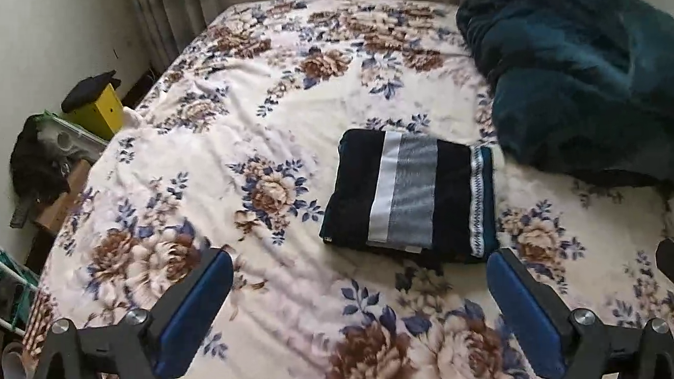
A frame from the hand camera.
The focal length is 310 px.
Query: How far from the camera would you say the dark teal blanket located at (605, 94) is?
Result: Close to 47.8 centimetres.
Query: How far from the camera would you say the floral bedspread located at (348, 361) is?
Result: Close to 38.5 centimetres.
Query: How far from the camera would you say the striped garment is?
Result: Close to 51.1 centimetres.
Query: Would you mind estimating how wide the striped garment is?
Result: I'd put it at 27.6 centimetres.
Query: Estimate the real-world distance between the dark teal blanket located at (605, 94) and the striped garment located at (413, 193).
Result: Estimated: 46.2 centimetres.
